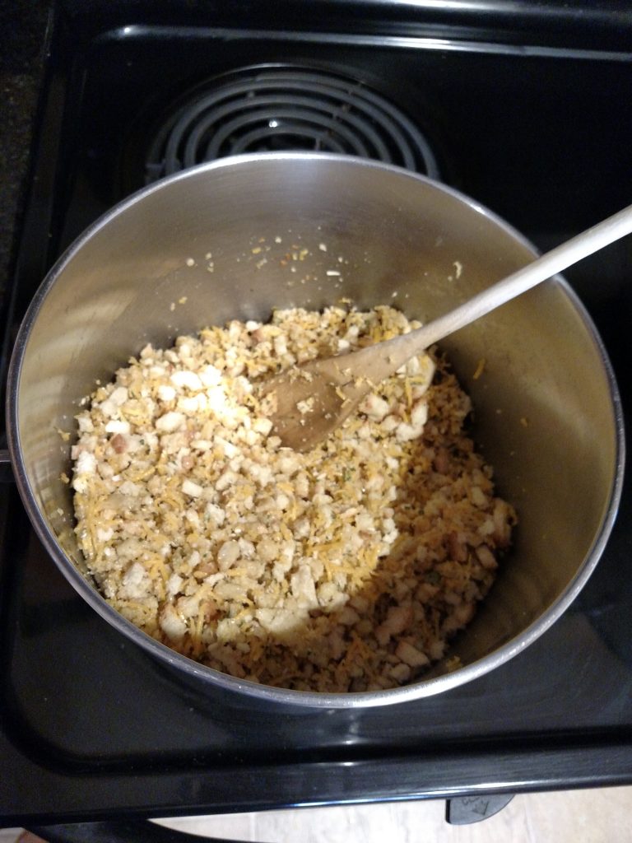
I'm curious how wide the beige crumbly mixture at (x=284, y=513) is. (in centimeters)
21.7 cm.
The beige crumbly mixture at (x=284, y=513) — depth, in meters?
0.495 m.
